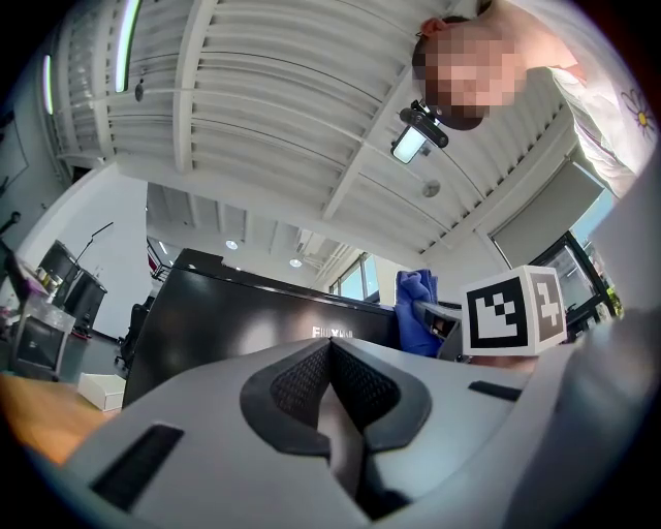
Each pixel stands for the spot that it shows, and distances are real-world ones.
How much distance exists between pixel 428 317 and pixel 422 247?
9.336 feet

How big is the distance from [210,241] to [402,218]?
4.97 m

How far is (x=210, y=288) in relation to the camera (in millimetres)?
150

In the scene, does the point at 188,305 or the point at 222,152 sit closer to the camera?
the point at 188,305

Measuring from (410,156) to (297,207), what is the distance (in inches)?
53.87

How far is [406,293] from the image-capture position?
9.40 inches

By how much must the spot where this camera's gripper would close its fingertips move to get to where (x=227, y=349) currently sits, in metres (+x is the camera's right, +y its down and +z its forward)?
(-0.108, 0.032, 0.016)

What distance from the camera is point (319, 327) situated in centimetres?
17.8

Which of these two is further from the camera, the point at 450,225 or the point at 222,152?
the point at 450,225

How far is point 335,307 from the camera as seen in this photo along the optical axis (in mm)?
200

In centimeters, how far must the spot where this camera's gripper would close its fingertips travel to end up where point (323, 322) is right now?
7.7

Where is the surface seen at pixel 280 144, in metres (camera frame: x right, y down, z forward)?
(-0.522, -1.262, 1.381)

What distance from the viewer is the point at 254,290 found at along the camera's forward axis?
17.1cm

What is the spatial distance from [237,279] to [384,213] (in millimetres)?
2209

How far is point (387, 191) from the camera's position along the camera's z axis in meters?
1.79

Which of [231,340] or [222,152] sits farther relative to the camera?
[222,152]

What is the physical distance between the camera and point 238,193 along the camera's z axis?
5.345 feet

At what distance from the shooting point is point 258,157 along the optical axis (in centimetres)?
149.2

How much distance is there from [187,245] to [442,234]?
6.24 m

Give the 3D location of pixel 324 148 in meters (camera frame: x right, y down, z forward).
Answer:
(-0.052, -1.211, 1.430)

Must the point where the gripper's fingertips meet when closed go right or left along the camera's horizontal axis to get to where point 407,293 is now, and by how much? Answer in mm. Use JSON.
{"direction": "right", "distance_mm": 119}

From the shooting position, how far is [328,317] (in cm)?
18.9

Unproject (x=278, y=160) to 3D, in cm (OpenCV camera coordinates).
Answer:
(-58.0, -115.8, 153.5)

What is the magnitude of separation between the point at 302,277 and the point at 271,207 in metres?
3.66

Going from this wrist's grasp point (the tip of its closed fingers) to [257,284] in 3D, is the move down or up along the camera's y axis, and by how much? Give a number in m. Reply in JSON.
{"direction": "up", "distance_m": 0.027}

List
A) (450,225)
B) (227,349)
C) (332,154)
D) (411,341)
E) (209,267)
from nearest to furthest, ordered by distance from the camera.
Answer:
(227,349) < (209,267) < (411,341) < (332,154) < (450,225)

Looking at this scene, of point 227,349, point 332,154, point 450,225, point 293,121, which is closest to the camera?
point 227,349
